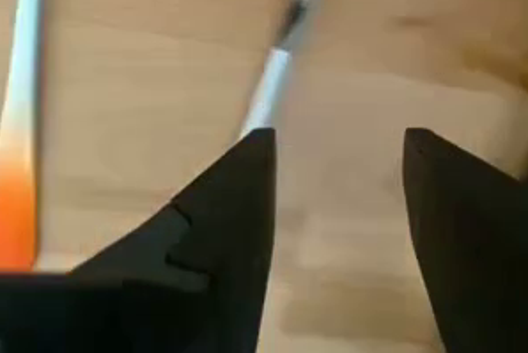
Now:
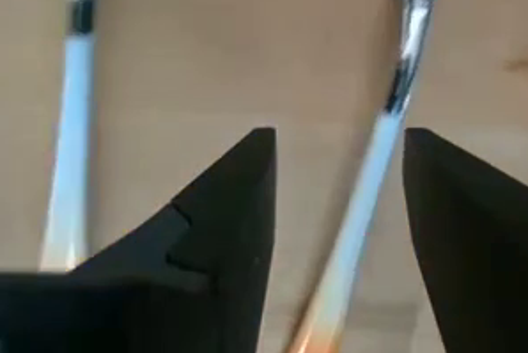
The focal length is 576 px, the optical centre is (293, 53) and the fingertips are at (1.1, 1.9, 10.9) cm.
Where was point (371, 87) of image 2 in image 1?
[272, 25]
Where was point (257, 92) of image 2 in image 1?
[177, 20]
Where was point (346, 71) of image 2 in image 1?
[253, 11]
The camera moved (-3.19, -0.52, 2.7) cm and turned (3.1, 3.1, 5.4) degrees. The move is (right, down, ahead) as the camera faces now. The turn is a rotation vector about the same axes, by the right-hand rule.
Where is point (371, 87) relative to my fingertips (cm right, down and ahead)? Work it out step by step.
Same point in image 1: (272, 25)
Lens distortion: small
With the camera's turn undone = (272, 25) rotated by (-3.1, -3.1, -5.4) degrees = (240, 60)
Disparity in x = 240 - 371 = -131 px
Pixels from centre = 240 - 293 = -53 px
Depth = (focal length * move right - pixels from centre * move ahead) / disparity = (576 * (-3.19) - (-53) * 2.7) / (-131) = (-1837.44 - (-143.1)) / (-131) = -1694.34 / (-131) = 12.9 cm
Right of the camera = (x - centre x) * depth / focal length = (371 - 293) * 12.9 / 576 = 1.7 cm
Down from the camera = (y - centre y) * depth / focal length = (87 - 53) * 12.9 / 576 = 0.8 cm
Offset = (right, down, depth) - fingertips = (1.7, 0.8, 12.9) - (1.1, 1.9, 10.9) = (0.6, -1.1, 2.0) cm
If I closed now, would that point be between the fingertips? no
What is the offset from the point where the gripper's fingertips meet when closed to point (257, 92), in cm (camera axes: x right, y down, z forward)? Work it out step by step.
Same point in image 1: (177, 20)
Lens distortion: small
With the camera's turn undone = (177, 20) rotated by (-3.1, -3.1, -5.4) degrees = (143, 64)
Disparity in x = 143 - 257 = -114 px
Pixels from centre = 143 - 293 = -150 px
Depth = (focal length * move right - pixels from centre * move ahead) / disparity = (576 * (-3.19) - (-150) * 2.7) / (-114) = (-1837.44 - (-405)) / (-114) = -1432.44 / (-114) = 12.6 cm
Right of the camera = (x - centre x) * depth / focal length = (257 - 293) * 12.6 / 576 = -0.8 cm
Down from the camera = (y - centre y) * depth / focal length = (92 - 53) * 12.6 / 576 = 0.9 cm
Offset = (right, down, depth) - fingertips = (-0.8, 0.9, 12.6) - (1.1, 1.9, 10.9) = (-1.9, -1.0, 1.7) cm
If I closed now, would that point be between the fingertips? no
